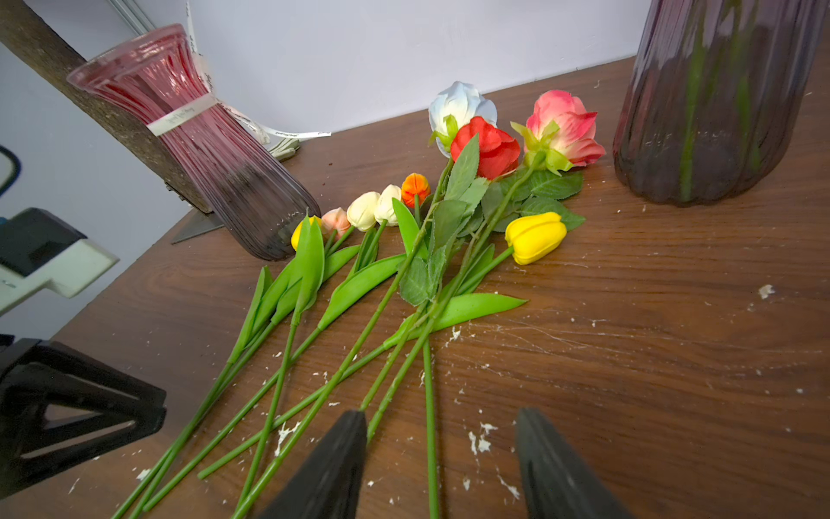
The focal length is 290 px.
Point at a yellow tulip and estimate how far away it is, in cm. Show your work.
Location: (534, 235)
Opposite edges: (512, 246), (561, 222)
Span in pixels = √((561 - 512)² + (246 - 222)²) = 55 px
Physical span ≈ 4.1 cm
Depth = focal length × physical span / span in pixels = 290 × 4.1 / 55 = 21.6 cm
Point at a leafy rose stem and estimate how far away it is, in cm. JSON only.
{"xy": [330, 386], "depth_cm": 22.0}
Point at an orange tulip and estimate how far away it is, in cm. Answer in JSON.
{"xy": [416, 184], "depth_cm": 32.5}
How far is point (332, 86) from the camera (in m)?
0.599
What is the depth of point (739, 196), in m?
0.212
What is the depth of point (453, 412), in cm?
18.9
